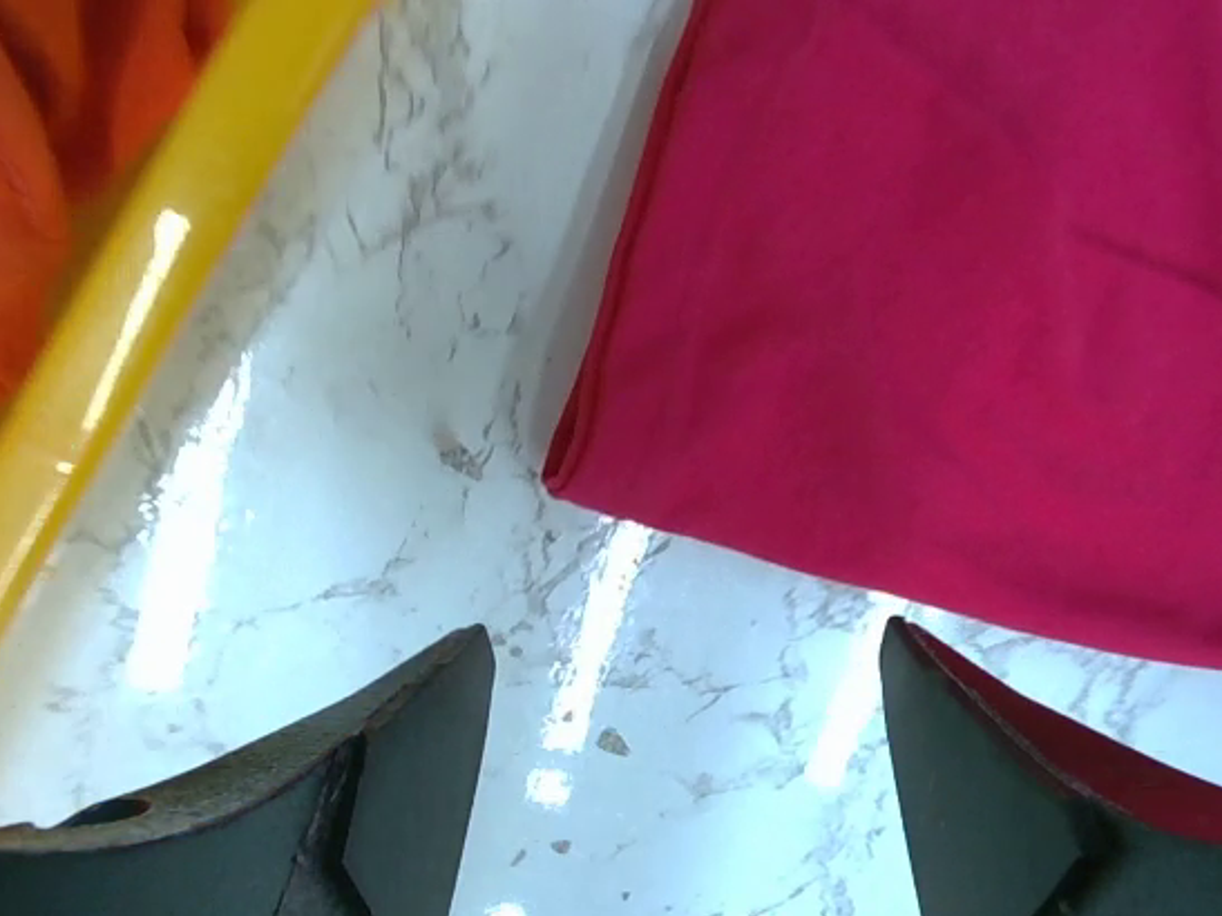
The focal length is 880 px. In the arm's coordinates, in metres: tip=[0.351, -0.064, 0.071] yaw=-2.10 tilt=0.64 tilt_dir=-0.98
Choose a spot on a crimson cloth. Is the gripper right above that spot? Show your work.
Crimson cloth: pixel (995, 322)
Spot straight below the gripper: (597, 535)
Gap right in the image ≈ 0.103 m
Gap up in the image ≈ 0.048 m
Image right, in the arm's axes = (cos(yaw), sin(yaw)) = (cos(-2.10), sin(-2.10)) = (-0.505, -0.863)
Image up, in the arm's axes = (-sin(yaw), cos(yaw)) = (0.863, -0.505)
Move = gap right · image right + gap up · image up = 0.103 · (-0.505, -0.863) + 0.048 · (0.863, -0.505) = (-0.011, -0.113) m
Goal = tip + move = (0.351, -0.064) + (-0.011, -0.113) = (0.340, -0.177) m
Length of the move = √((-0.011)² + (-0.113)²) = 0.114 m
Lined up (within 0.02 m)? 0.114 ≥ 0.02, so no
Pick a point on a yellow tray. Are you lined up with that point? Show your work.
Yellow tray: pixel (32, 459)
Spot straight below the gripper: (597, 535)
Gap right in the image ≈ -0.089 m
Gap up in the image ≈ 0.038 m
Image right, in the arm's axes = (cos(yaw), sin(yaw)) = (cos(-2.10), sin(-2.10)) = (-0.505, -0.863)
Image up, in the arm's axes = (-sin(yaw), cos(yaw)) = (0.863, -0.505)
Move = gap right · image right + gap up · image up = -0.089 · (-0.505, -0.863) + 0.038 · (0.863, -0.505) = (0.078, 0.058) m
Goal = tip + move = (0.351, -0.064) + (0.078, 0.058) = (0.429, -0.006) m
Length of the move = √(0.078² + 0.058²) = 0.097 m
Lined up (within 0.02 m)? 0.097 ≥ 0.02, so no
